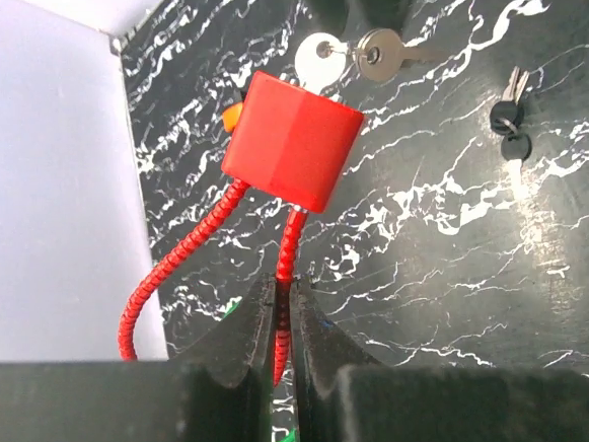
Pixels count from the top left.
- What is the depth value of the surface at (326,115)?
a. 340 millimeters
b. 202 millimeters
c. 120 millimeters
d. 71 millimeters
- c.
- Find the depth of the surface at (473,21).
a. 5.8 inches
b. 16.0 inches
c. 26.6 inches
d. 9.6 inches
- b.
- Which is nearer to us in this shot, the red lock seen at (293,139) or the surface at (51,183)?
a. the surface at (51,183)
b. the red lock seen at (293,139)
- b.
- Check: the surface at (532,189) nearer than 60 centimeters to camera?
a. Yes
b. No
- a.
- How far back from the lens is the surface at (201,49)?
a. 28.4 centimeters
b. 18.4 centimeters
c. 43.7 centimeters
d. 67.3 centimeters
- d.
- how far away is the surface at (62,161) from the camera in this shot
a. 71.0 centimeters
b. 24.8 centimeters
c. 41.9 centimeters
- a.
